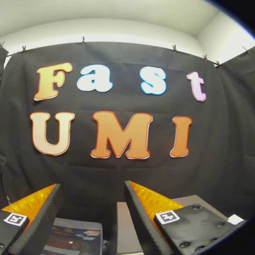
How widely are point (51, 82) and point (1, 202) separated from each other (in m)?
1.204

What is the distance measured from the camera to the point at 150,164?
0.858 m

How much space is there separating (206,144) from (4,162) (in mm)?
1556

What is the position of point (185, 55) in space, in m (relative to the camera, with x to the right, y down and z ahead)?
(0.643, -0.790, 1.030)

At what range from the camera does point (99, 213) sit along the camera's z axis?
0.775m

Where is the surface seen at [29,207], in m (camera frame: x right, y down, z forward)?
(-0.073, 0.077, 0.066)

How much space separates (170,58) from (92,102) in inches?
32.43

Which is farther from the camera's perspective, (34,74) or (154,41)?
(154,41)

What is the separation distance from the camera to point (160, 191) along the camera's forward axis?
0.858 m

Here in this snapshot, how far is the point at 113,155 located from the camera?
32.34 inches

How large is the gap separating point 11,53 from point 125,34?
3.839 ft

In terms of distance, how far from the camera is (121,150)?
0.826 m

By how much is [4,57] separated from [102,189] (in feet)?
5.064

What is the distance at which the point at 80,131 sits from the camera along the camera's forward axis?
798mm

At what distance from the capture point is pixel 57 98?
796 mm

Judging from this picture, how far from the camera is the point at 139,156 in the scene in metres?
0.843

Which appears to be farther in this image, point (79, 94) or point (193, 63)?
point (193, 63)

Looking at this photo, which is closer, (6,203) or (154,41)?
(6,203)

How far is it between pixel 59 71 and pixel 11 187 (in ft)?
3.719

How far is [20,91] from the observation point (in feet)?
2.405

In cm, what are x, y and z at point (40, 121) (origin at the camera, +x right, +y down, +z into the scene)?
(-57.9, -4.8, 75.9)
